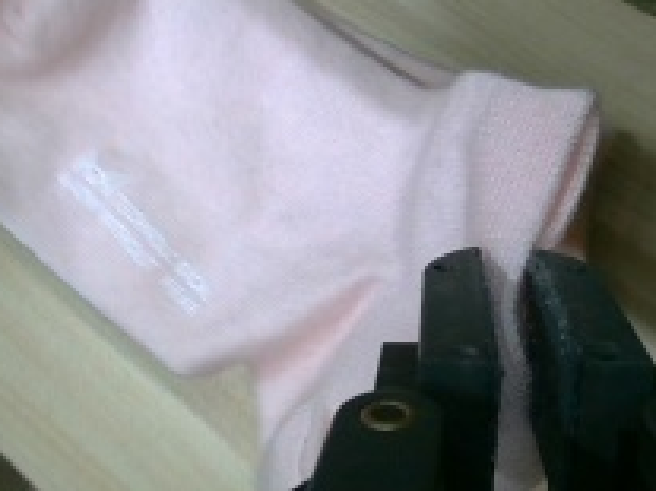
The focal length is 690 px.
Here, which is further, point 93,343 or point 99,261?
point 93,343

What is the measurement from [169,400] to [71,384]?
0.092 feet

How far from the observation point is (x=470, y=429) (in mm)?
74

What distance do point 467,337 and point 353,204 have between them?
58mm

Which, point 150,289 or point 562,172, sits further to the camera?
point 150,289

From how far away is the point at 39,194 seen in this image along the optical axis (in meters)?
0.15

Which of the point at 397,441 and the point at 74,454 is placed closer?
the point at 397,441

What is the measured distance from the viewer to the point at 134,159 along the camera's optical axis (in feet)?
0.50

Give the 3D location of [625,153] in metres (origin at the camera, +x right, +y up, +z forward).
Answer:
(0.065, 0.020, 0.144)

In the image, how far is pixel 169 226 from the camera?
0.15 m

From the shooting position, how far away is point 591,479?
2.87 inches

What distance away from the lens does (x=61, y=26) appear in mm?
152

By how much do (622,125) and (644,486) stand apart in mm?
99

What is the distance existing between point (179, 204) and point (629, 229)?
95mm

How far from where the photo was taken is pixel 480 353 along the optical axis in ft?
0.24

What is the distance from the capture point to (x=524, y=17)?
0.518 ft

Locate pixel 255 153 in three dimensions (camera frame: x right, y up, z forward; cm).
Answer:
(-1.4, 1.8, 14.3)

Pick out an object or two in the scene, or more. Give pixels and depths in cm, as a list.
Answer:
- sock (255, 188): 14.2 cm
